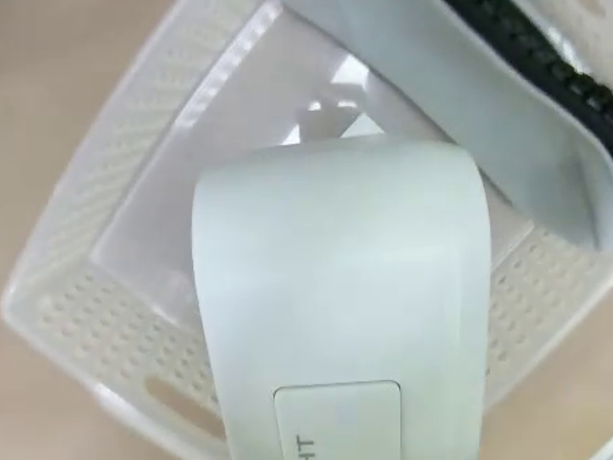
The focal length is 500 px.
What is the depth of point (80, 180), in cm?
19.6
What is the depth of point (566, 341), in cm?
29.7
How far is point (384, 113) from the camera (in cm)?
24.8
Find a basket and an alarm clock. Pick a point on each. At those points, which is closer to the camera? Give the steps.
Basket: pixel (106, 225), depth ≈ 27.0 cm
Alarm clock: pixel (341, 308), depth ≈ 7.6 cm
Comparison: 7.6 < 27.0
Closer: alarm clock
